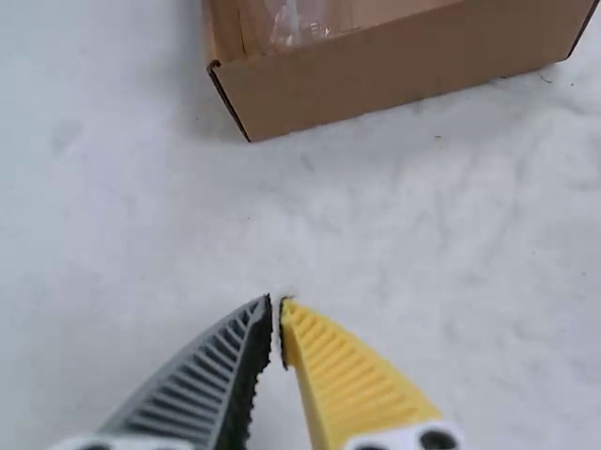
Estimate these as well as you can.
Measured from the camera, the spot at x=406, y=154 sits behind the spot at x=488, y=292 by 0.033m.
The camera sees the spot at x=159, y=70 at a depth of 0.255m.
In this photo, of the spot at x=535, y=201 and the spot at x=188, y=434, the more distant one is the spot at x=535, y=201.
Looking through the camera, the spot at x=550, y=122 is about 0.190m away.
The direct distance between the spot at x=406, y=154 and the spot at x=488, y=292 works out to 0.071m.
The camera sees the spot at x=351, y=207 at a depth of 0.189m.
